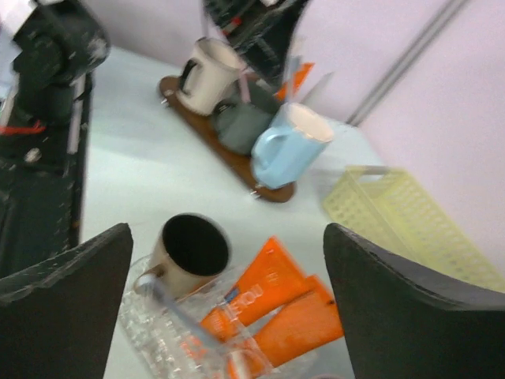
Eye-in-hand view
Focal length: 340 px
Prompt: What is the depth gap between the gripper fingertips and the orange tube @ (272, 283), along the approach direction only? In cm, please. Just the number.
Response: 2.6

Prompt: left or right of the gripper, the orange tube @ (272, 283)?
Response: right

